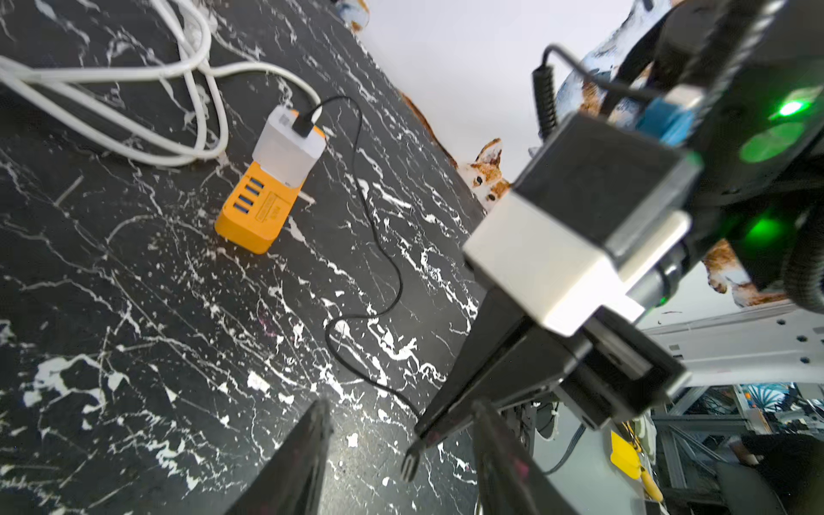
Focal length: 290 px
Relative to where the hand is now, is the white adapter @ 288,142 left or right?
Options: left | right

left

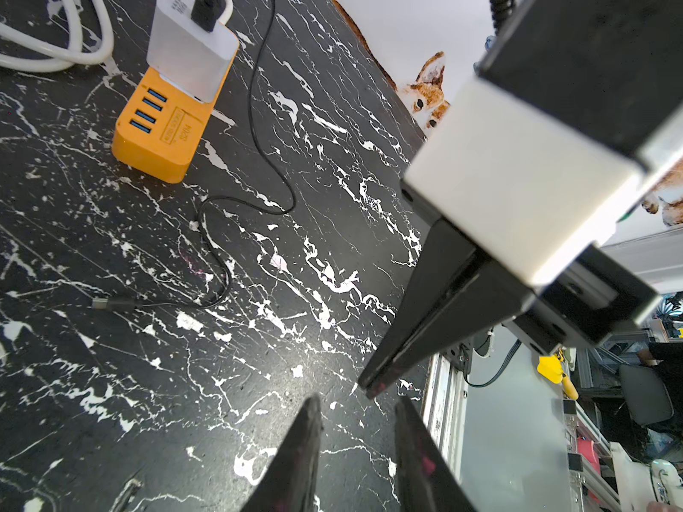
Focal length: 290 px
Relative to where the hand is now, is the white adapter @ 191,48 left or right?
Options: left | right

left

